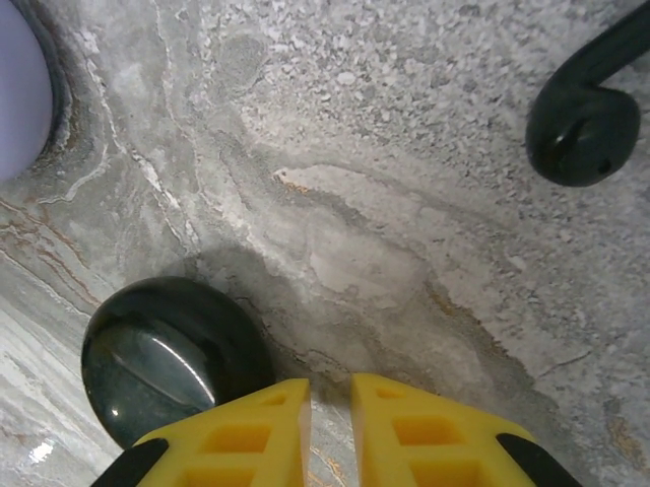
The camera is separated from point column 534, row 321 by 0.077 m.
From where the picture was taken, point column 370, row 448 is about 0.065 m away.
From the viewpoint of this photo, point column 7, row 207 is 0.115 m away.
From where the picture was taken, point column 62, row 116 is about 0.101 m away.
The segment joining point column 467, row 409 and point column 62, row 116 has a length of 0.116 m.
